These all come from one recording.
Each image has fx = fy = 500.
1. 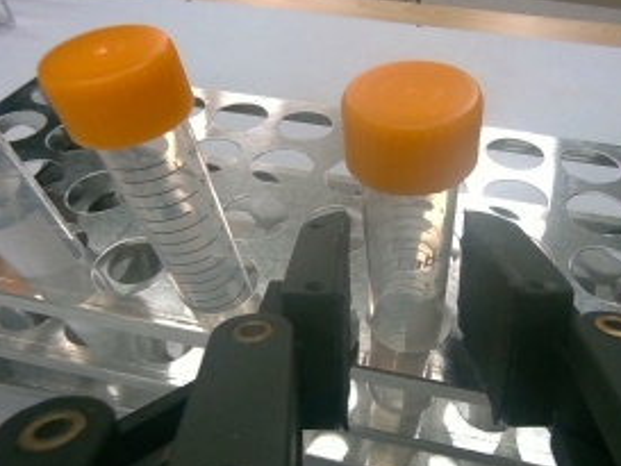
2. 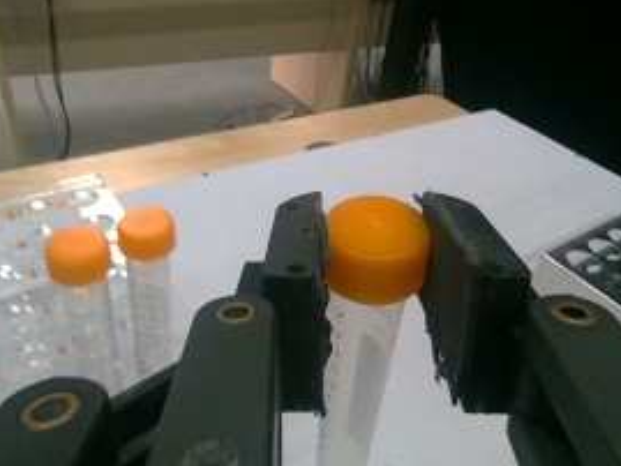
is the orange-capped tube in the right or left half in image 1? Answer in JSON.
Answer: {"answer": "right"}
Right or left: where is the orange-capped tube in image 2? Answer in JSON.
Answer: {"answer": "left"}
